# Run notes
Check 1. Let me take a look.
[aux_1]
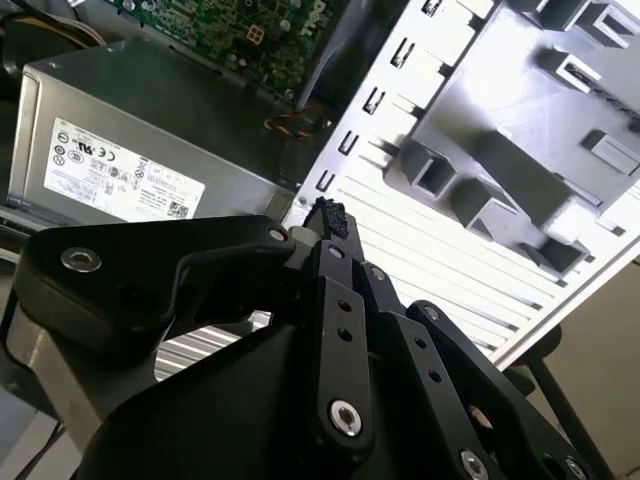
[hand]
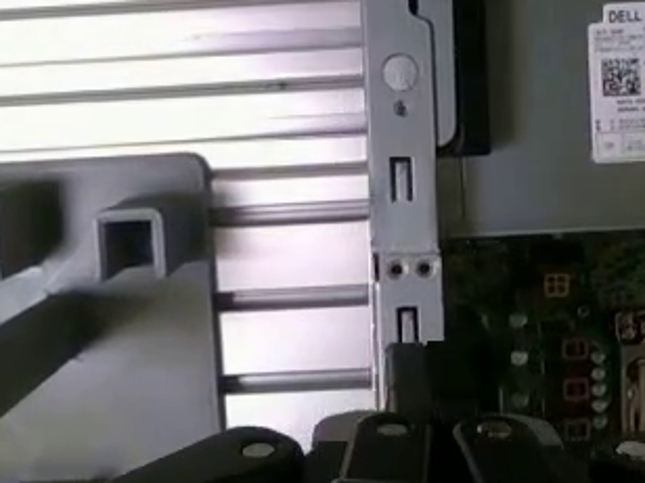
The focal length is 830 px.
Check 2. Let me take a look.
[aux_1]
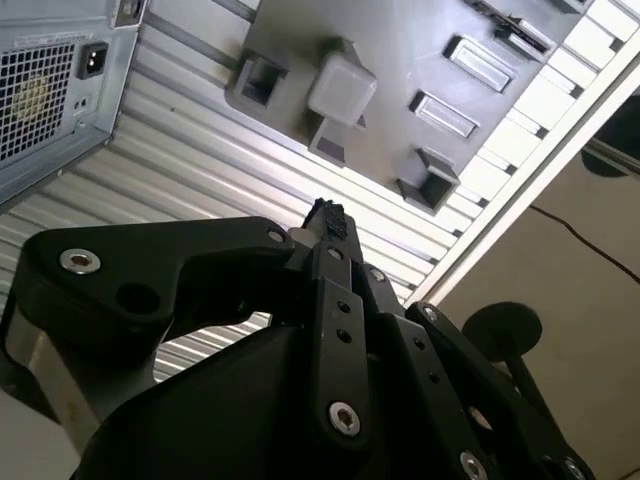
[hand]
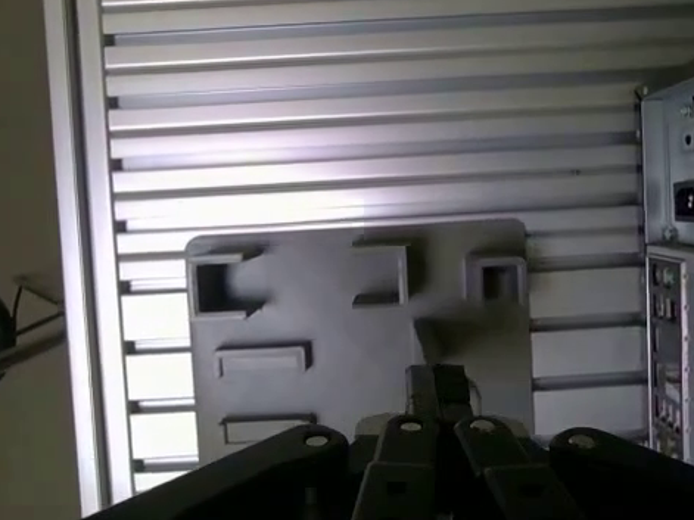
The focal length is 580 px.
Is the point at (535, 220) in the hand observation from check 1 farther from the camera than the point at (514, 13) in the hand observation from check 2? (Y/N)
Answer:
N.
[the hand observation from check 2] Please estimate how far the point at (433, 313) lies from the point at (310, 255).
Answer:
3.4 inches.
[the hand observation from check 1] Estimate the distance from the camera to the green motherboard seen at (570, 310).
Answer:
14.5 inches.
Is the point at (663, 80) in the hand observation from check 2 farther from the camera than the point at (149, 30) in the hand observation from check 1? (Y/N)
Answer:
N.
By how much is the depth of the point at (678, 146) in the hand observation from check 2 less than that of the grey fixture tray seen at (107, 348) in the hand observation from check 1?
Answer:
2.4 inches.
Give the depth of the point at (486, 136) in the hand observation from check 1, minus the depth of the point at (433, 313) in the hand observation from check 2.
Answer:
-6.4 inches.
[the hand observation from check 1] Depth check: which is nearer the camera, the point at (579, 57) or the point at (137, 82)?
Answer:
The point at (579, 57).
